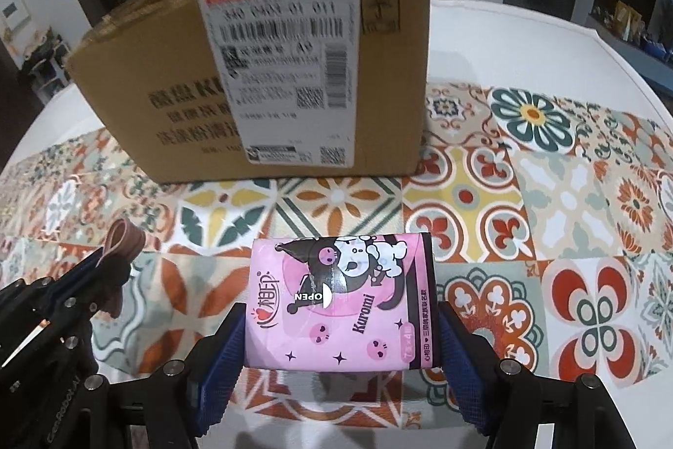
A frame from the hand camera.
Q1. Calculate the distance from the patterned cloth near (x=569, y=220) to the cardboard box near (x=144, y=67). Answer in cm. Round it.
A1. ~30 centimeters

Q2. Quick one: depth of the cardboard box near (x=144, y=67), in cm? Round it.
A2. ~13 centimeters

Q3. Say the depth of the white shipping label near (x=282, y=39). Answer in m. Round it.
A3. ~0.12 meters

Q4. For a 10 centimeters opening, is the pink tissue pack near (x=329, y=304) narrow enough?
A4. yes

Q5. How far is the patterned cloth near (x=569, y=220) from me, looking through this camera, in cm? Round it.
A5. ~18 centimeters

